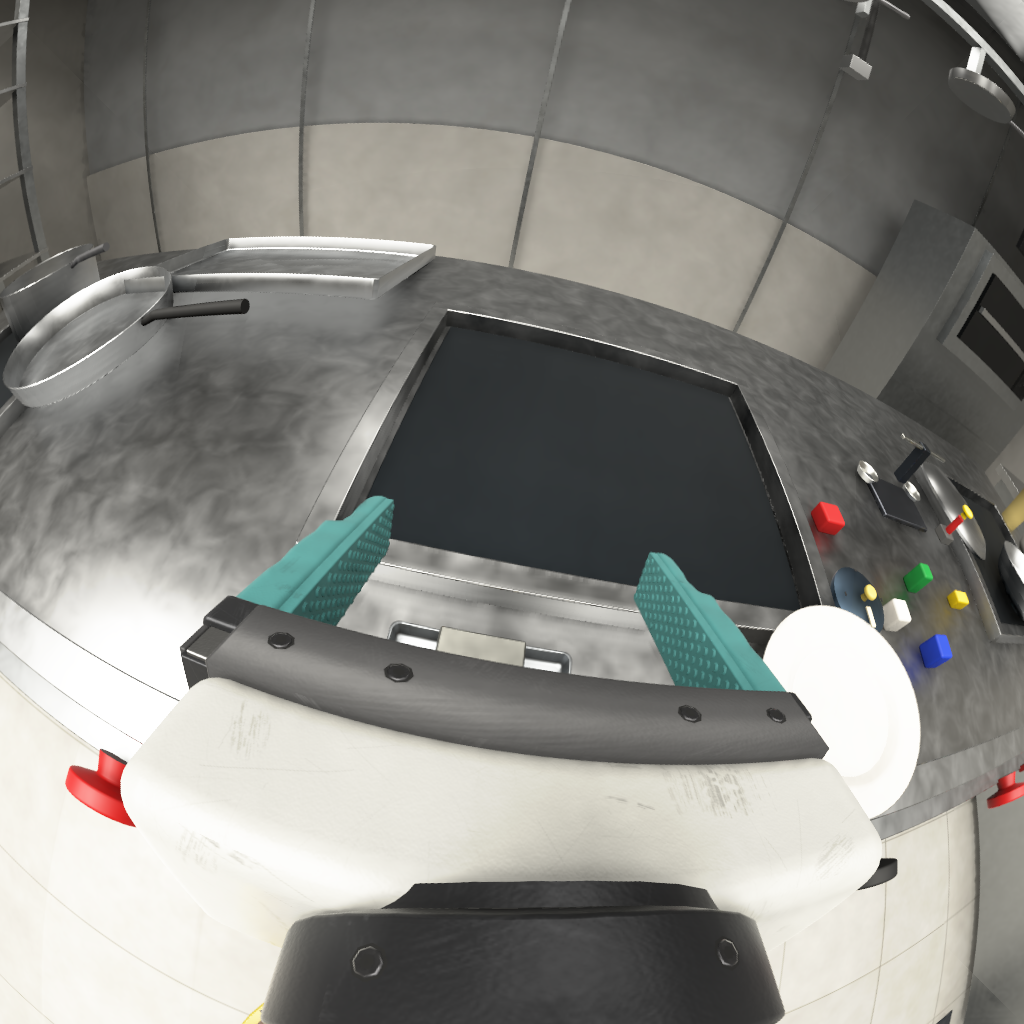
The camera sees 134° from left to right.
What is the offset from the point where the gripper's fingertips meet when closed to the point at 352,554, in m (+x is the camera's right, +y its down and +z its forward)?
(-0.052, -0.004, -0.056)

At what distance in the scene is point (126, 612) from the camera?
0.317 meters

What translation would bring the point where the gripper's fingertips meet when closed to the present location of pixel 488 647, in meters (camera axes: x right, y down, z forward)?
(-0.023, 0.096, 0.169)

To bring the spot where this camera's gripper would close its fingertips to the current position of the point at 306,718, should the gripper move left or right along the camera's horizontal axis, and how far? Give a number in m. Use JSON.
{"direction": "left", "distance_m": 0.030}

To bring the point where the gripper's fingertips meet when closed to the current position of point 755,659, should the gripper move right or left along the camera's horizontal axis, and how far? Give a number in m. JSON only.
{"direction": "right", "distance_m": 0.068}

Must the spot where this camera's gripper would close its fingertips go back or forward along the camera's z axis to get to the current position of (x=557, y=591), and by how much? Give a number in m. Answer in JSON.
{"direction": "forward", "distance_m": 0.209}

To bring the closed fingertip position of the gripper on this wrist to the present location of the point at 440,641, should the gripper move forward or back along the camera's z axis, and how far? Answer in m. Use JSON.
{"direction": "forward", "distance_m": 0.164}

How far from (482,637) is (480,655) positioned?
1.7 cm

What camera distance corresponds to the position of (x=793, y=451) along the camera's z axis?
70.2 centimetres

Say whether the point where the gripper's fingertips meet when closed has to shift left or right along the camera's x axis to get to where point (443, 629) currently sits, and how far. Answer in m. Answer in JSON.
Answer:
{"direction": "left", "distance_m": 0.061}

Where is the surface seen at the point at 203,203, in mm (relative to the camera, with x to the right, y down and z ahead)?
(-2335, -2335, 2141)

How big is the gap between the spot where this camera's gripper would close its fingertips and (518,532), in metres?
0.278

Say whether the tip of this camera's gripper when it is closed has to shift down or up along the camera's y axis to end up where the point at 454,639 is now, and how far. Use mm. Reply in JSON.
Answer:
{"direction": "down", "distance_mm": 89}

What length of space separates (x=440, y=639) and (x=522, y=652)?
2.74 inches

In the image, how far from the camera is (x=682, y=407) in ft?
2.262

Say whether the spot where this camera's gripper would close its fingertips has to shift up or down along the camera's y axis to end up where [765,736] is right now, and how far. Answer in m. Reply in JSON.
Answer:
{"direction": "down", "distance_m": 0.023}

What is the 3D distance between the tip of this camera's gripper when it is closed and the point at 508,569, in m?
0.218

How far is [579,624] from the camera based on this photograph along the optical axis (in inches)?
16.33

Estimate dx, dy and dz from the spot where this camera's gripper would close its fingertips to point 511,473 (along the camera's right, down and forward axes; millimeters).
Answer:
(-4, -63, 332)
